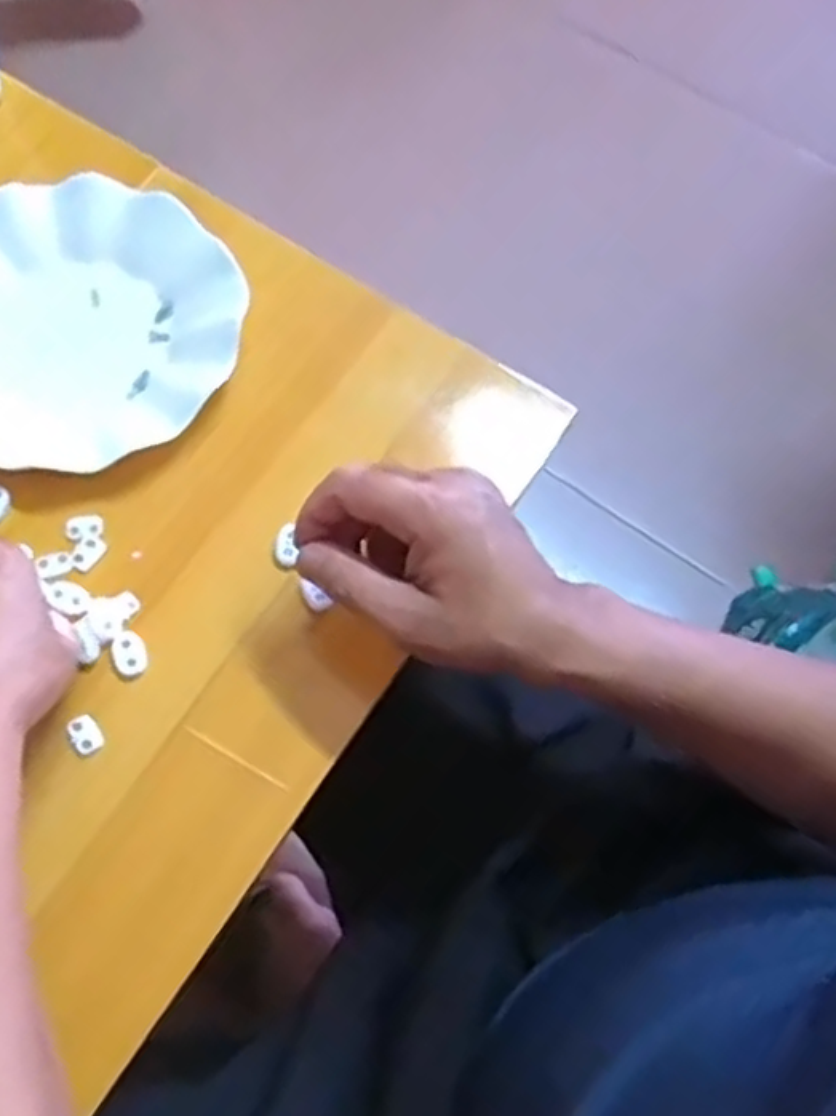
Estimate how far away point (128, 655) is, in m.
0.494
